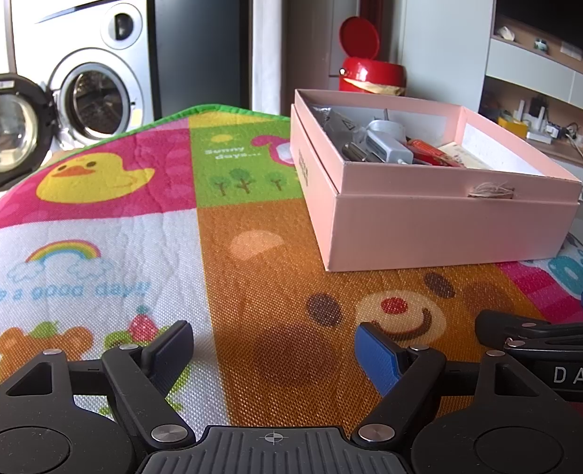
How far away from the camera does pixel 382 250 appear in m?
0.199

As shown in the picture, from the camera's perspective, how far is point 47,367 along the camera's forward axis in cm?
7.3

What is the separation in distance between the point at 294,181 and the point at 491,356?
0.239m

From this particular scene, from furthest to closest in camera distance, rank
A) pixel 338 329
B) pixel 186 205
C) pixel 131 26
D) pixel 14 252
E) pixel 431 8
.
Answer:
1. pixel 431 8
2. pixel 131 26
3. pixel 186 205
4. pixel 14 252
5. pixel 338 329

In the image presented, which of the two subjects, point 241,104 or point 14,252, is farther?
point 241,104

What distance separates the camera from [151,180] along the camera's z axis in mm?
301

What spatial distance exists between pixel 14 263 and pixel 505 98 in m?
2.254

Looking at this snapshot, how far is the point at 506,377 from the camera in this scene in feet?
0.261

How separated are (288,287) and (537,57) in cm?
192.0

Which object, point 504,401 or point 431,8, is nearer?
point 504,401

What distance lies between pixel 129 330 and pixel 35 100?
1481 mm

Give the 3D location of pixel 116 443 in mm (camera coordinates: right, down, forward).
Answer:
(-33, 39, 52)

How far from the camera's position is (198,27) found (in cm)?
102.4

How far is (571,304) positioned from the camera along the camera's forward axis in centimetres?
18.5

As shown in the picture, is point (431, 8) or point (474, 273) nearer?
point (474, 273)

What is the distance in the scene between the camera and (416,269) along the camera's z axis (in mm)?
211

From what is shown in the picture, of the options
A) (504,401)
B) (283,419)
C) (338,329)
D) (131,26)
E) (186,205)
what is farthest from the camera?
(131,26)

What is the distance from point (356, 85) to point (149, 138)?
936mm

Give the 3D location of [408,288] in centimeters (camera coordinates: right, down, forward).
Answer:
(6.9, 3.0, 19.7)

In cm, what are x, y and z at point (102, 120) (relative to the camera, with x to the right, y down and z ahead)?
(-81.3, -51.0, 130.4)

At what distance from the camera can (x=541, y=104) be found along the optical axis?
1.655 meters

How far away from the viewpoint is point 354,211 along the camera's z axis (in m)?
0.182

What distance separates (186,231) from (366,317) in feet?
0.437
